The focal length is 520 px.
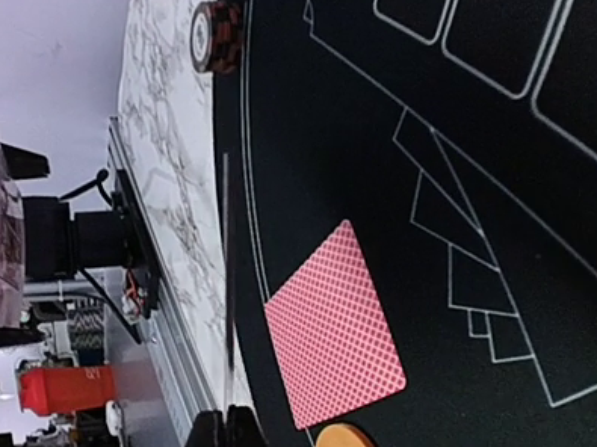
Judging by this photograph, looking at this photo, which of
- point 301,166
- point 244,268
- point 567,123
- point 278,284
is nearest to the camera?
point 567,123

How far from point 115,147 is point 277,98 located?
1.557 ft

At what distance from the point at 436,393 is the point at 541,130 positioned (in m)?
0.082

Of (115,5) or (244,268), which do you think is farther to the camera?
(115,5)

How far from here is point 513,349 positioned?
12.3 centimetres

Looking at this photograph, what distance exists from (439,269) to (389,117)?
0.164 ft

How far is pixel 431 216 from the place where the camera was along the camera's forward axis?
0.149 m

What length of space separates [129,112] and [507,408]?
0.521 m

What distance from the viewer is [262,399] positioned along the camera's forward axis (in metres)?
0.262

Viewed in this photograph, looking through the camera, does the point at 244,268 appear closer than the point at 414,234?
No

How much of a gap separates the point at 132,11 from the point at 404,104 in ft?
1.545

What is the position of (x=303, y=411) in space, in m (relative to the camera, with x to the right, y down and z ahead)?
(0.004, 0.084, 0.223)

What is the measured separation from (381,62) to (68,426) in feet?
11.139

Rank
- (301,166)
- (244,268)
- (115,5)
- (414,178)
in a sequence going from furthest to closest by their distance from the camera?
1. (115,5)
2. (244,268)
3. (301,166)
4. (414,178)

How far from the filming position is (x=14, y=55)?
572mm

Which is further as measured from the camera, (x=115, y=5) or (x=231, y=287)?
(x=115, y=5)

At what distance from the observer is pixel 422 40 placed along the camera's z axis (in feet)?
0.471

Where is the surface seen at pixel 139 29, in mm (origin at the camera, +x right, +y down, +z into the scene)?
(-160, -199, 490)

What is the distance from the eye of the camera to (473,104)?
5.11 inches

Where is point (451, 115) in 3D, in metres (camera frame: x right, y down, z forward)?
(0.042, -0.029, 0.138)

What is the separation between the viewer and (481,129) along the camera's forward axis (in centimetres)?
12.8

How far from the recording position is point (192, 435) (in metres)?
0.084

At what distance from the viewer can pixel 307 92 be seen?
205 millimetres
